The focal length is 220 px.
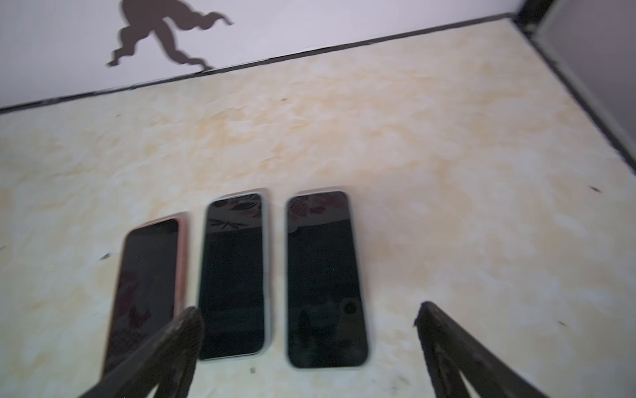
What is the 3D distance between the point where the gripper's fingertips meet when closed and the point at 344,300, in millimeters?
115

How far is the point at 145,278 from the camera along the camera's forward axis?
0.785 feet

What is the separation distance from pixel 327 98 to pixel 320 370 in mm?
300

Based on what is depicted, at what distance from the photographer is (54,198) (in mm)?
322

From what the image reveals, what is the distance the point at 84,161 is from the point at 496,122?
578mm

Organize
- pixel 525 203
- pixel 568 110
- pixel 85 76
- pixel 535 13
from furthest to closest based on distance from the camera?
pixel 85 76, pixel 535 13, pixel 568 110, pixel 525 203

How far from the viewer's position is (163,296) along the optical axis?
228 millimetres

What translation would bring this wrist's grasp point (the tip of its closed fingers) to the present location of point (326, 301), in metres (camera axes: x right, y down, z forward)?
(0.017, 0.044, 0.105)

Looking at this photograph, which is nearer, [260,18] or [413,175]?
[413,175]

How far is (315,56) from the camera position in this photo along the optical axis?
1.222ft

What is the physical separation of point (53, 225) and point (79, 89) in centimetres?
31.1

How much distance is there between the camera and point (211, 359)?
19.7 centimetres

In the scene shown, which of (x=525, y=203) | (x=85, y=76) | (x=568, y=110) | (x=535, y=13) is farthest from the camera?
(x=85, y=76)

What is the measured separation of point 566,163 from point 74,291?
21.53 inches

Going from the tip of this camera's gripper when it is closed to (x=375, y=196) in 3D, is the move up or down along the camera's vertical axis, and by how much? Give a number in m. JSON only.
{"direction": "up", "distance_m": 0.043}

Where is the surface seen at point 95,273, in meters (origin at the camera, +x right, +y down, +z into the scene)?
(-0.247, 0.092, 0.259)

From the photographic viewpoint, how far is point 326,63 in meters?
0.359

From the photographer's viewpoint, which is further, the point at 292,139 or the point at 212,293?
the point at 292,139

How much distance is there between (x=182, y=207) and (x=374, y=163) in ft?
0.794

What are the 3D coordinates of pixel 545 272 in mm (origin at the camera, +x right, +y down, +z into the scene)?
(202, 66, 190)

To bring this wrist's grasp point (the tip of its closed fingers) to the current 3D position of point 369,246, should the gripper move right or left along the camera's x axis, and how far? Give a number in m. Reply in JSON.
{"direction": "right", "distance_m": 0.062}

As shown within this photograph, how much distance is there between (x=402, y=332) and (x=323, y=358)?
0.070m

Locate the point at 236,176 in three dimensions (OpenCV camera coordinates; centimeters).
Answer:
(-9.3, -1.5, 28.7)

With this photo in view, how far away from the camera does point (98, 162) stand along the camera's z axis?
340 millimetres

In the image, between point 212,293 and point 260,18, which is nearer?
point 212,293

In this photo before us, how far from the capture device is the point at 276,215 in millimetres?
256

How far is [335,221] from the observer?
0.753ft
